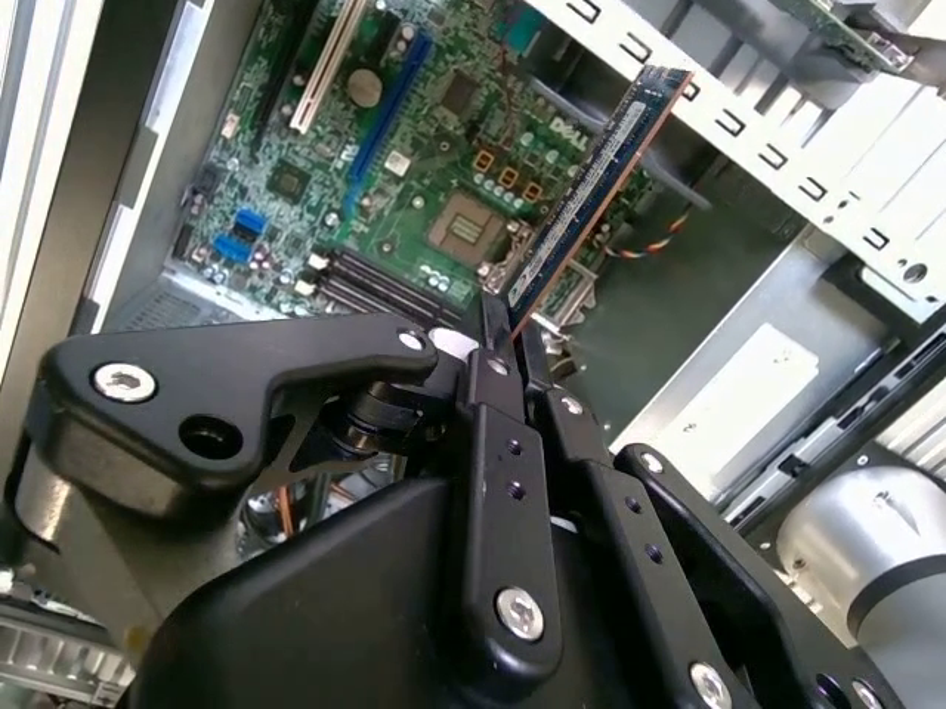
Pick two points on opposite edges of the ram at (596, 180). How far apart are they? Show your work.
True span ≈ 6.8 cm
Edge pixels: (508, 314), (670, 68)
Span in the image = √((670 − 508)² + (314 − 68)²) = 295 px
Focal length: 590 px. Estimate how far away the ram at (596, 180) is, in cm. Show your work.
Distance from the camera = focal length × true span / span in the image = 590 × 6.8 / 295 = 13.6 cm
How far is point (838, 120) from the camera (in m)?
0.368
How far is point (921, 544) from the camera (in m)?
0.452
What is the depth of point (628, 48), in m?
0.193
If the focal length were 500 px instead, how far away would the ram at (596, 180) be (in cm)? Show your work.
Distance from the camera = focal length × true span / span in the image = 500 × 6.8 / 295 = 11.5 cm
